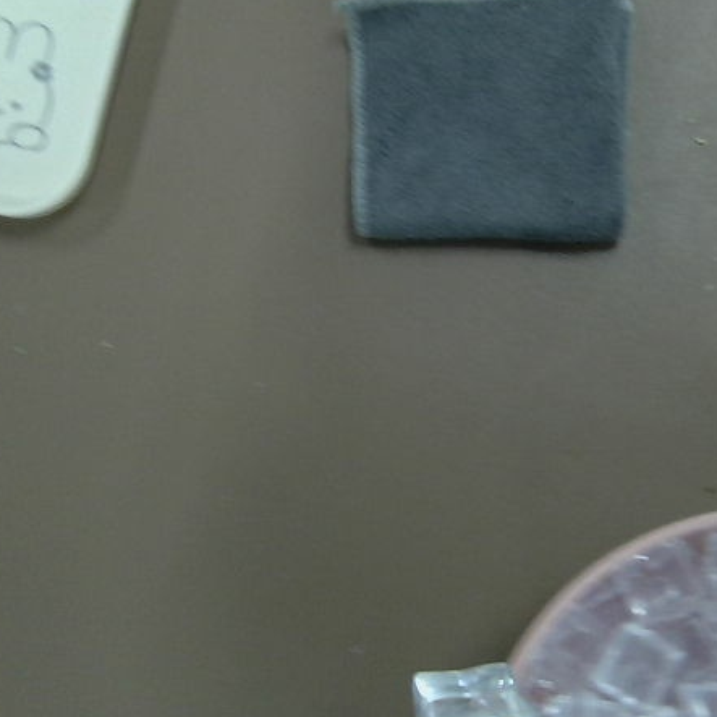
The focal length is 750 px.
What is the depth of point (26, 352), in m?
0.349
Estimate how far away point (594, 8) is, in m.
0.340
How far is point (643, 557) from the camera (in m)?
0.239
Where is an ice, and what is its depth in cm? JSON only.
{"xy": [636, 669], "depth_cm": 25.5}
